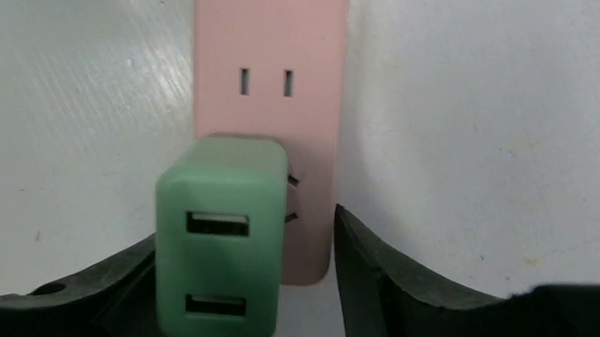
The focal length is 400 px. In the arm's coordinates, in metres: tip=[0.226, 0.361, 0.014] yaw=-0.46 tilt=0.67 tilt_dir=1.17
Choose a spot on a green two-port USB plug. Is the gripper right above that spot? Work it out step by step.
Green two-port USB plug: pixel (223, 241)
Going straight down, the gripper lands at: (268, 216)
Gap right in the picture ≈ -0.002 m
Gap up in the picture ≈ 0.018 m (measured in the arm's xy plane; from this camera angle, the point appears below the landing spot)
Picture right, in the arm's axes = (cos(yaw), sin(yaw)) = (cos(-0.46), sin(-0.46)) = (0.896, -0.444)
Picture up, in the arm's axes = (-sin(yaw), cos(yaw)) = (0.444, 0.896)
Move = gap right × picture right + gap up × picture up = -0.002 × (0.896, -0.444) + 0.018 × (0.444, 0.896) = (0.006, 0.017) m
New position = tip + move = (0.226, 0.361) + (0.006, 0.017) = (0.232, 0.378) m
Distance to move = √(0.006² + 0.017²) = 0.018 m
Lined up (within 0.02 m)? 0.018 < 0.02, so yes
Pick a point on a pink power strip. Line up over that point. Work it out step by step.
Pink power strip: pixel (270, 38)
Going straight down, the gripper lands at: (268, 216)
Gap right in the picture ≈ 0.003 m
Gap up in the picture ≈ 0.061 m
Picture right, in the arm's axes = (cos(yaw), sin(yaw)) = (cos(-0.46), sin(-0.46)) = (0.896, -0.444)
Picture up, in the arm's axes = (-sin(yaw), cos(yaw)) = (0.444, 0.896)
Move = gap right × picture right + gap up × picture up = 0.003 × (0.896, -0.444) + 0.061 × (0.444, 0.896) = (0.030, 0.053) m
New position = tip + move = (0.226, 0.361) + (0.030, 0.053) = (0.256, 0.414) m
Distance to move = √(0.030² + 0.053²) = 0.061 m
Lined up already (within 0.02 m)? 0.061 ≥ 0.02, so no
